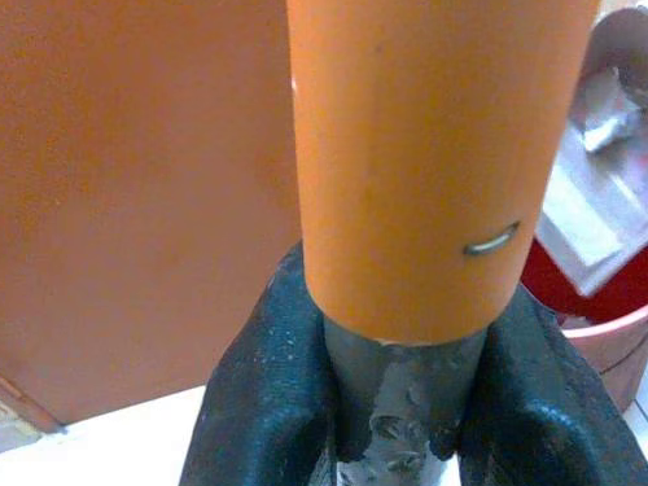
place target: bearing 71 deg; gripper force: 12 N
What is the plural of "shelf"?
The plural of "shelf" is "shelves".
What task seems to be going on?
Gripping an orange cylindrical object
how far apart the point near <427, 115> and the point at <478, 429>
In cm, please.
4.1 cm
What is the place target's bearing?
The place target's bearing is 71 degrees.
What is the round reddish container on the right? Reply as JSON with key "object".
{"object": "bin"}
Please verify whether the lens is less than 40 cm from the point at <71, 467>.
No
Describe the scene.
A smooth orange cylinder with a small slit-like mark fills the middle of the view, between two dark gripper fingers. Behind it is a flat reddish-brown panel above a bright white floor. On the right is a reddish bin with pale items in it.
